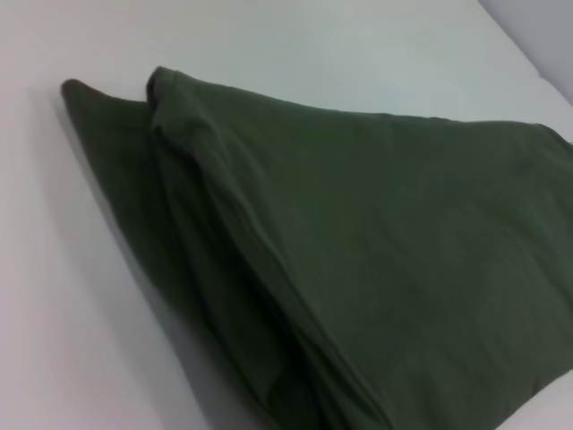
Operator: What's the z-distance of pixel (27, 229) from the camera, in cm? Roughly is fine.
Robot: ~22 cm
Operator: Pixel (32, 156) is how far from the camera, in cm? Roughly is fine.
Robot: ~24 cm
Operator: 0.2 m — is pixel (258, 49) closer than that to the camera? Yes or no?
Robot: no
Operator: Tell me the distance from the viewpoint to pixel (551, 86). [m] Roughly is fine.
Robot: ~0.85 m
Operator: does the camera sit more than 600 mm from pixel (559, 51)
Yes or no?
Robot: yes
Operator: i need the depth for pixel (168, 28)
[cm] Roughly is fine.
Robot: ~36 cm
